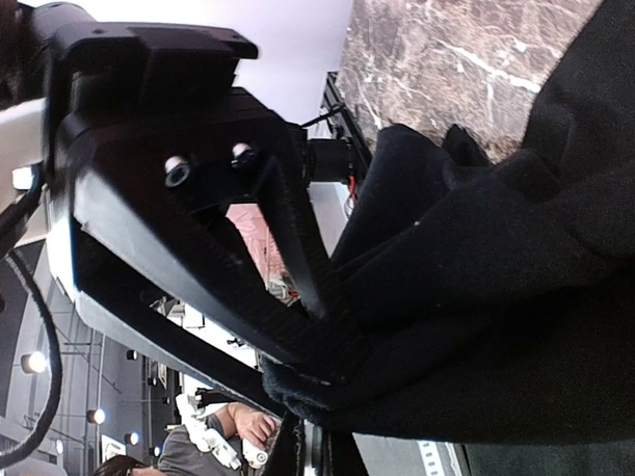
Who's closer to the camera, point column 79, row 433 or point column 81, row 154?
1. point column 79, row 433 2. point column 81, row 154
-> 2. point column 81, row 154
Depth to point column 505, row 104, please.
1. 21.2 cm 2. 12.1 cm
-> 1. 21.2 cm
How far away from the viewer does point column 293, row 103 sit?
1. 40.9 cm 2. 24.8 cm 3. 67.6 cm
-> 3. 67.6 cm
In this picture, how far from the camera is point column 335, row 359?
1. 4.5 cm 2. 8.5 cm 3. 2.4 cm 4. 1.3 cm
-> 2. 8.5 cm
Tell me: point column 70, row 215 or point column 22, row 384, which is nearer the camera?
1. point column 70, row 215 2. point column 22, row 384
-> 1. point column 70, row 215
